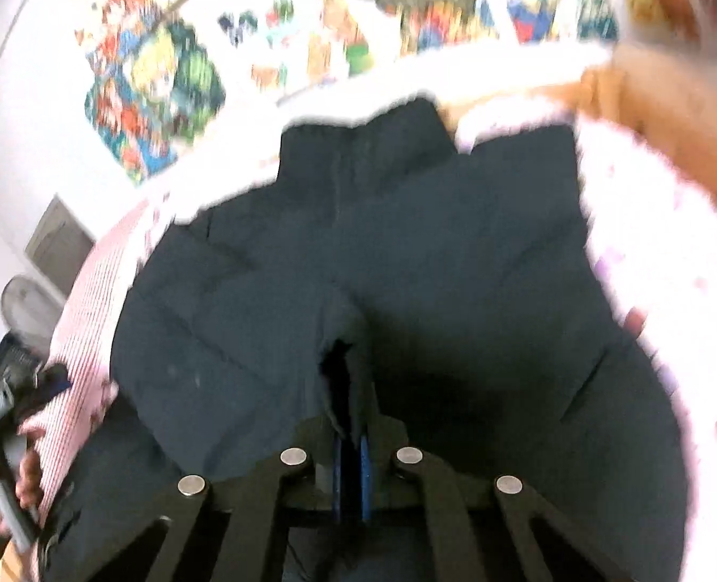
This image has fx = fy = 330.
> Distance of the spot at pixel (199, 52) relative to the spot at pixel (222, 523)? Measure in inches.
~32.7 in
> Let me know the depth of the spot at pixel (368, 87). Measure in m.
~0.581 m
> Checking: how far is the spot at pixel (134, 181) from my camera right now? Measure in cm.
~83.8 cm
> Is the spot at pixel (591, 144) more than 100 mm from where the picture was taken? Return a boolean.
true
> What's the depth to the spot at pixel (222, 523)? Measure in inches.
~2.4 in
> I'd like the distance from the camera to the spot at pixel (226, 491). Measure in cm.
~6.5 cm
